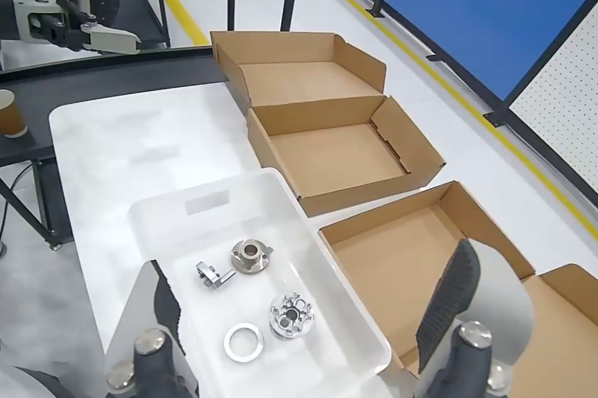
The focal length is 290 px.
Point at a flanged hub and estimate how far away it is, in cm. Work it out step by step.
Position in the image: (249, 254)
Opposite edges: (233, 248), (267, 265)
Span in pixels = √((267 − 233)² + (265 − 248)²) = 38 px
Physical span ≈ 5.4 cm
Depth = focal length × physical span ÷ span in pixels = 290 × 5.4 ÷ 38 = 41.2 cm
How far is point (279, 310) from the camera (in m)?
0.386
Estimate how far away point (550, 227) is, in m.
1.517
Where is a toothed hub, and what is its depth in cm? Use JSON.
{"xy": [291, 315], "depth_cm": 38.7}
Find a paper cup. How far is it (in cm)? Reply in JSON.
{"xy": [3, 111], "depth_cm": 62.7}
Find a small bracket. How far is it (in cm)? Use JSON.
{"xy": [210, 274], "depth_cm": 38.7}
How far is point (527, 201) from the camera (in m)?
1.593
